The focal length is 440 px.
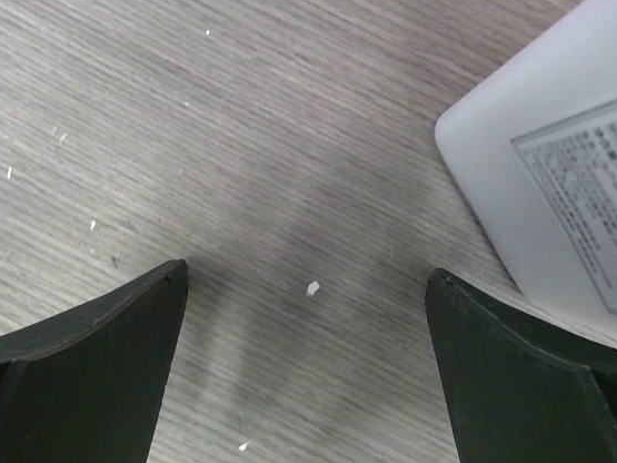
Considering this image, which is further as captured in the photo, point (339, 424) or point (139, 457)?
point (339, 424)

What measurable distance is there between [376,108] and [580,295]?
85 mm

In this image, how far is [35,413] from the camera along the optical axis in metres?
0.070

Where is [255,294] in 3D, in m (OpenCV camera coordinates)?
(-0.019, 0.022, 0.152)

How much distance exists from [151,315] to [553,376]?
0.096 meters

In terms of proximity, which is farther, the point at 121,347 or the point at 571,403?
the point at 121,347

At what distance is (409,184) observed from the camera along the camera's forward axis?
0.150m

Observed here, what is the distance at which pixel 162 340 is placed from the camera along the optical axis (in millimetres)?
128

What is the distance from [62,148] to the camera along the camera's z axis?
0.151 m

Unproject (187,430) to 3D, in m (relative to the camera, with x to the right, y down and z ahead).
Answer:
(-0.043, 0.070, 0.155)

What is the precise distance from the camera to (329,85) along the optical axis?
0.490 ft

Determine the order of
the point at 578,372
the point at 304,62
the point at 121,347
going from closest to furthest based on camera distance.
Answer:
the point at 578,372, the point at 121,347, the point at 304,62

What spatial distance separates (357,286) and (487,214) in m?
0.049

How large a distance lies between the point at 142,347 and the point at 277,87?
93 millimetres

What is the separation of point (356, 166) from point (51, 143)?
107mm

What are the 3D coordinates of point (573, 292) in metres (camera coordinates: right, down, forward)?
(0.070, 0.016, 0.114)

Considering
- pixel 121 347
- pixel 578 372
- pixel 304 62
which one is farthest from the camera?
pixel 304 62

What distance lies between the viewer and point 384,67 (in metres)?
0.149

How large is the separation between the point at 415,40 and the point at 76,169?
0.126 meters

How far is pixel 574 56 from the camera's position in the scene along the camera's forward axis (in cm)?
7.5

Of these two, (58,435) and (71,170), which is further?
(71,170)

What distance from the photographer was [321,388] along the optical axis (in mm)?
154

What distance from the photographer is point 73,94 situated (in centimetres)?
15.1
